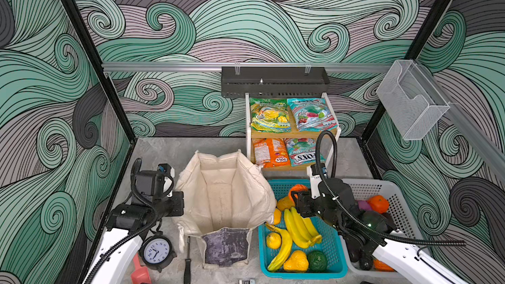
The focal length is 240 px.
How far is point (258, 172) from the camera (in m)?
0.788
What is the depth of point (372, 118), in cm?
117.4
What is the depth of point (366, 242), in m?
0.503
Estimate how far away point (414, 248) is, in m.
0.474
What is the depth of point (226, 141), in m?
1.235
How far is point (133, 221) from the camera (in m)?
0.495
